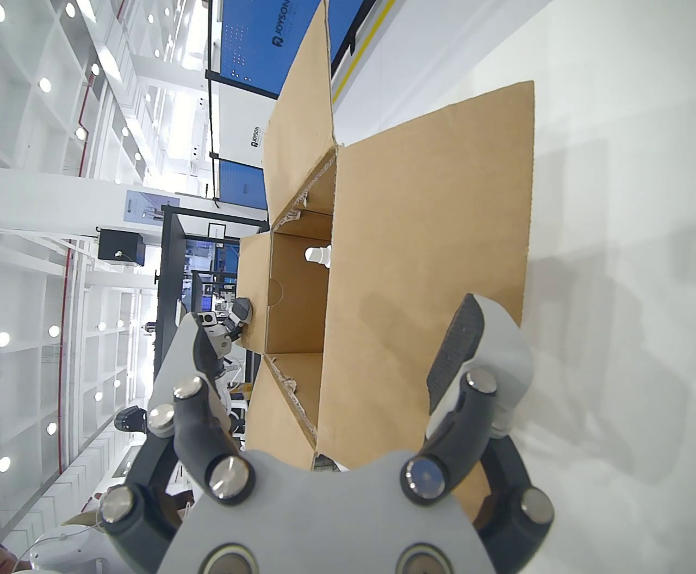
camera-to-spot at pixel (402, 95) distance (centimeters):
154.4
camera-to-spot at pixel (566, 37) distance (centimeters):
18.0
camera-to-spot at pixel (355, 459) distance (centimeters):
17.7
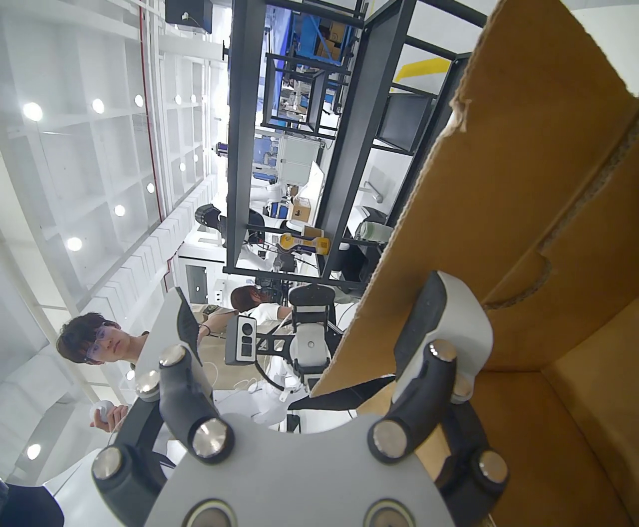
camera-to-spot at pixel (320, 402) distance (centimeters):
91.1
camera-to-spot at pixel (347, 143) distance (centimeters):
79.7
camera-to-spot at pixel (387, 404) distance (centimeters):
25.8
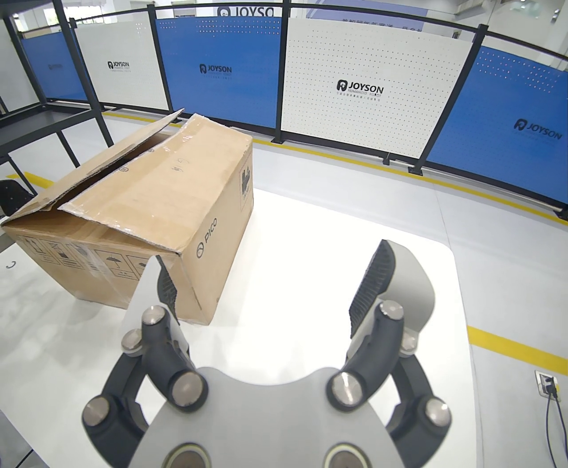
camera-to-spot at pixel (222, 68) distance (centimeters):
216.7
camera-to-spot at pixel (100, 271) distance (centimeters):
25.4
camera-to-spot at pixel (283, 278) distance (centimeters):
38.2
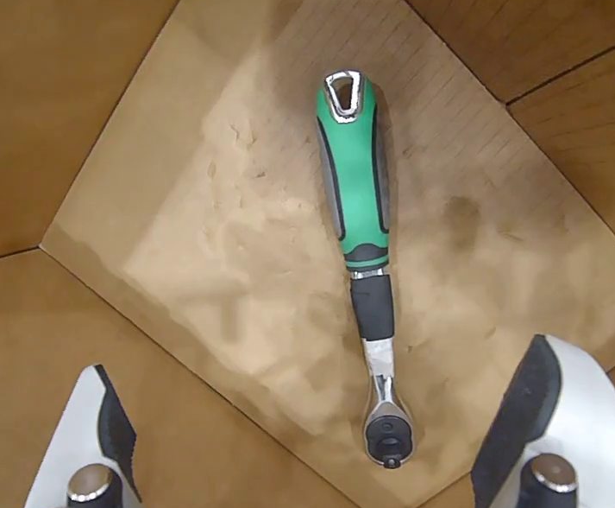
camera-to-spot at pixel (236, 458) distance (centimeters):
22.6
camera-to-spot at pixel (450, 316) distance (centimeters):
22.3
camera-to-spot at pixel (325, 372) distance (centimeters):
24.2
